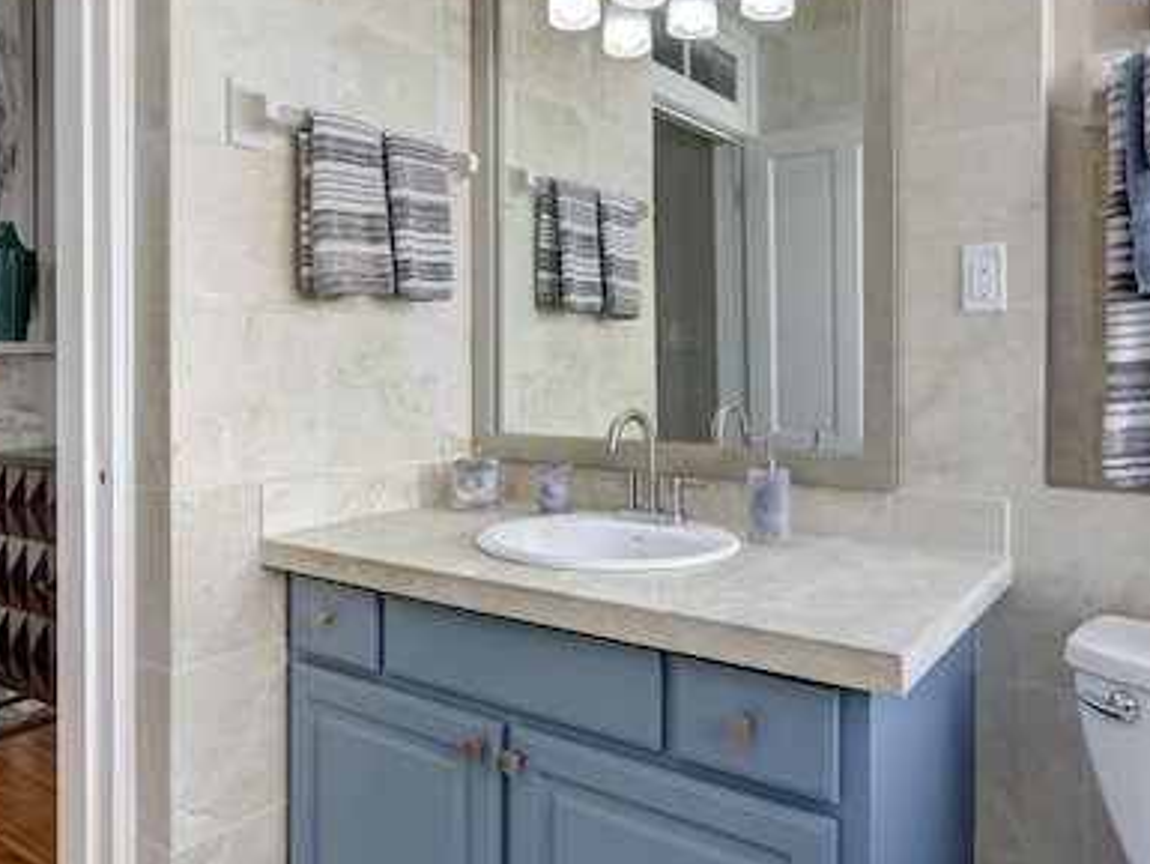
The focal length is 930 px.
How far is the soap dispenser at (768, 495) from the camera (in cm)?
166.2
